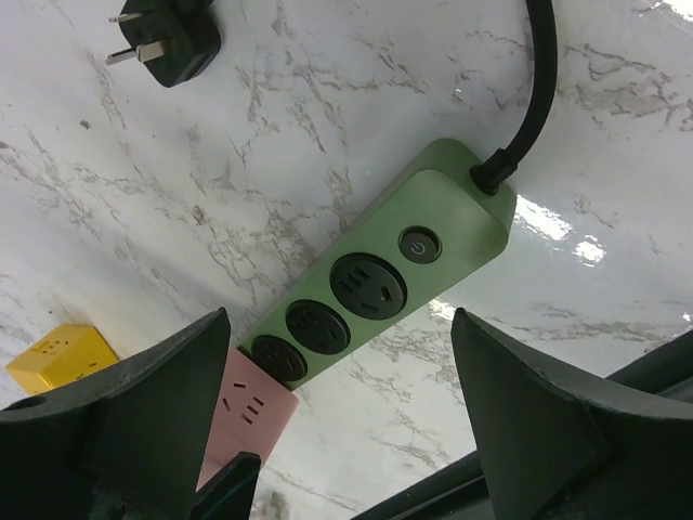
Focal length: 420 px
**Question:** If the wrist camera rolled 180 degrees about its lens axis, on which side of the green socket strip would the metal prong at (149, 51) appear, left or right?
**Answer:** Right

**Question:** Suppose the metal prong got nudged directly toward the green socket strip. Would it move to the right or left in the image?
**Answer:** Right

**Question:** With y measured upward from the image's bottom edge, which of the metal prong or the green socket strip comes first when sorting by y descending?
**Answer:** The metal prong

